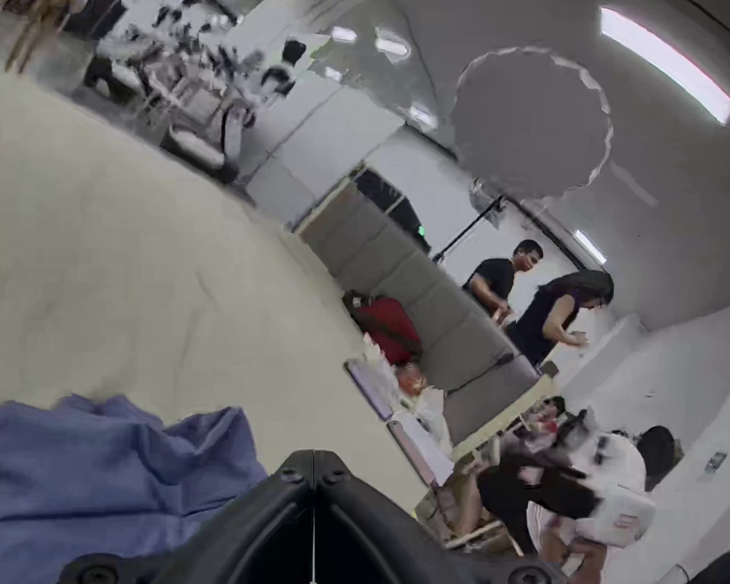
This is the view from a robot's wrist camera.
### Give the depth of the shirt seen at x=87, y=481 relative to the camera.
4.5 in.

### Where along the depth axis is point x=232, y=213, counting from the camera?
34.1 in.

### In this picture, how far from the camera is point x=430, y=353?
40.6 in.

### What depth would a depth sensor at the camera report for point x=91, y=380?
6.8 in.

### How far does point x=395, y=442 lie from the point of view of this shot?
23.5 in.

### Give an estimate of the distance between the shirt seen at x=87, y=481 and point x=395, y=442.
22.7 in.

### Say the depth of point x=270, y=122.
133.5 in.

